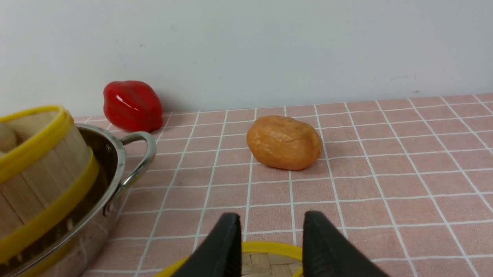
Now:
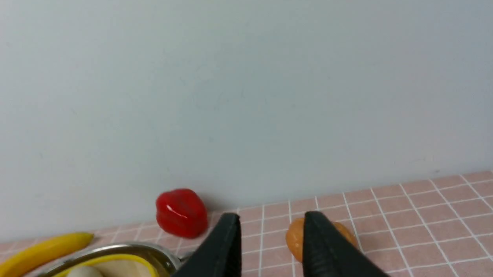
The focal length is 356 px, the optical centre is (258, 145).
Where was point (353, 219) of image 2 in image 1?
[322, 129]
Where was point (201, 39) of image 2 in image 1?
out of view
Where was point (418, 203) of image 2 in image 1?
[392, 119]
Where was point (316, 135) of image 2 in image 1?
[295, 34]
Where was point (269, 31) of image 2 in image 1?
out of view
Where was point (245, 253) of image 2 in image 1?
[200, 152]
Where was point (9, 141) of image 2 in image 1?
out of view
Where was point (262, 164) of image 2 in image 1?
[230, 62]
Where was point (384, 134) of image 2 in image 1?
[369, 41]
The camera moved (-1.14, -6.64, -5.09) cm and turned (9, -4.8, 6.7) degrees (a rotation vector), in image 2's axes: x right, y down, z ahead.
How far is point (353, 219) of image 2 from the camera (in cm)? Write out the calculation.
Same point in image 1: (322, 129)
Lens distortion: small
With the camera's turn undone = (322, 129) rotated by (-9, 4.8, -6.7) degrees = (355, 176)
Shift in y = 176 - 219 = -43 px
Pixels from centre = 176 - 145 = 31 px
Depth = (focal length * move down - pixels from centre * move ahead) / shift = (356 * (-6.64) - 31 * (-5.09)) / (-43) = (-2363.84 - (-157.79)) / (-43) = -2206.05 / (-43) = 51.3 cm
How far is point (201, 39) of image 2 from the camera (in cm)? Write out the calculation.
Same point in image 1: out of view, so can't triangulate
Depth ~ 48.8 cm
